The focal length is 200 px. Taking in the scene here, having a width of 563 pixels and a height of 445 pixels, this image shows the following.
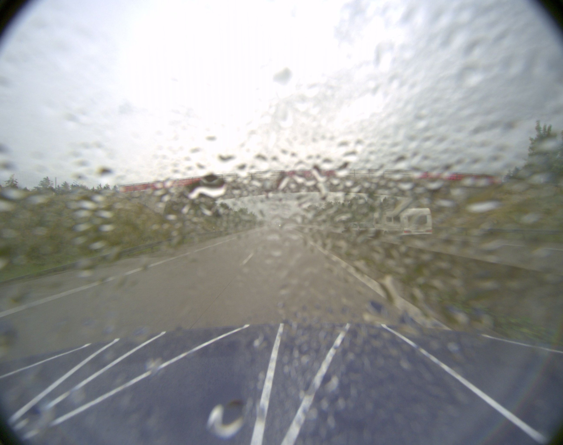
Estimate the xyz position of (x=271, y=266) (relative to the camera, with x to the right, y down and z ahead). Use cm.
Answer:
(-41, 155, 730)

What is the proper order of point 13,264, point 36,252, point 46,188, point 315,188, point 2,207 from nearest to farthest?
1. point 13,264
2. point 36,252
3. point 2,207
4. point 315,188
5. point 46,188

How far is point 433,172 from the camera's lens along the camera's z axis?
26705 mm

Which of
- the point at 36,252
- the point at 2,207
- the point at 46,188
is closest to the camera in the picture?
the point at 36,252

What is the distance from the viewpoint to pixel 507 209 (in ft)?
63.9

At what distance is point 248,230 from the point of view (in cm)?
4527

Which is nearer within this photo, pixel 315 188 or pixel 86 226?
pixel 86 226

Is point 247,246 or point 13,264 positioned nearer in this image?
point 13,264

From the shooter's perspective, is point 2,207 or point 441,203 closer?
point 2,207

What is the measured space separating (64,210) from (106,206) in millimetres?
5100

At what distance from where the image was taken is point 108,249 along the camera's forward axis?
1116 cm

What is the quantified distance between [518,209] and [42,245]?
36.1 metres

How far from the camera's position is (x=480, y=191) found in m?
26.8

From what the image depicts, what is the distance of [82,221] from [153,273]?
12.8 m

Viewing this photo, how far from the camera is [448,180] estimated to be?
26673 millimetres

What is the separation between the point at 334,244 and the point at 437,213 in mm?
7452

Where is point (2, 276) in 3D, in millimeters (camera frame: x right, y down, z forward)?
(-10319, 1922, 7295)

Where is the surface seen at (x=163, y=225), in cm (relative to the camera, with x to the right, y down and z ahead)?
(-1322, 10, 2195)

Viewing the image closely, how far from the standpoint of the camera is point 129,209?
21.1 meters

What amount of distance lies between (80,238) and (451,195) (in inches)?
1534

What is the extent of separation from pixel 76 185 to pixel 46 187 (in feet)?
26.4

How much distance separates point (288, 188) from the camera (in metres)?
28.7

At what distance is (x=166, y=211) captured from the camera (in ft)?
88.6
